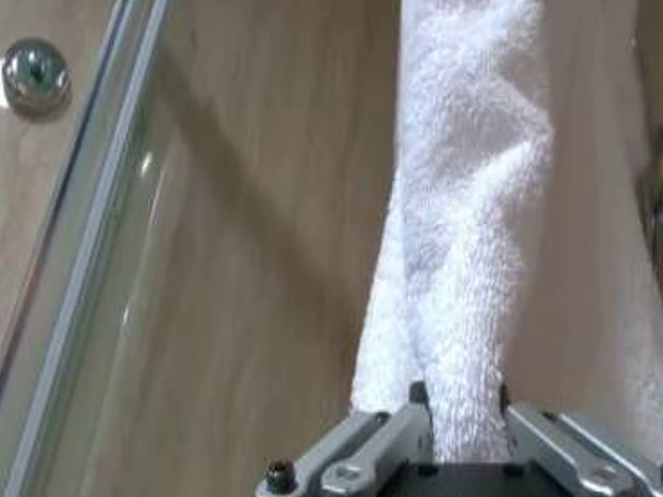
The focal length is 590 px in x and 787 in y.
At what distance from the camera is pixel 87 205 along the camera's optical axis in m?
0.55

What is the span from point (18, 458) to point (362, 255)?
0.70 metres

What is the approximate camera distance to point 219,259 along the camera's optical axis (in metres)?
1.02

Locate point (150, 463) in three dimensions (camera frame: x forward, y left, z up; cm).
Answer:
(92.3, 25.3, -23.1)

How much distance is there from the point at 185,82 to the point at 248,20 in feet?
0.52

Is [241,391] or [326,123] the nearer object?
[241,391]

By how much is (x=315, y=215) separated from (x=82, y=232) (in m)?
0.59

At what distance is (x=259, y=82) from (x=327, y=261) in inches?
10.92

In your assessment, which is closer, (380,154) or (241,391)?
(241,391)

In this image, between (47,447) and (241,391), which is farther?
(241,391)

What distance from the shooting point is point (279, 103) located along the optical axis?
1.12m

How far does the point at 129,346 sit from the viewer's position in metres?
0.94

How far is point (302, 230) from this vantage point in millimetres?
1087

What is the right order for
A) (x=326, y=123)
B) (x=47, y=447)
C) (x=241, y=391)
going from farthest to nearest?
(x=326, y=123)
(x=241, y=391)
(x=47, y=447)

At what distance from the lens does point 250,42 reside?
1126 mm

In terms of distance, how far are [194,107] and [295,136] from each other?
180 millimetres

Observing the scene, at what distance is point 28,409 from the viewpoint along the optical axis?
1.650 feet

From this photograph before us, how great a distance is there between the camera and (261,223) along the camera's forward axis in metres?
1.06

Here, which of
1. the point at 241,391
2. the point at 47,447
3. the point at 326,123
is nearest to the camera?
the point at 47,447

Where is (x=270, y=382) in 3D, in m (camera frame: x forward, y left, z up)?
(1.010, 0.094, -0.163)

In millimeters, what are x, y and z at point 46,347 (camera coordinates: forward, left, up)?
(515, 221, -58)

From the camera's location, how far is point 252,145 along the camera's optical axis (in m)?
1.08

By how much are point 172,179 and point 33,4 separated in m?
0.30
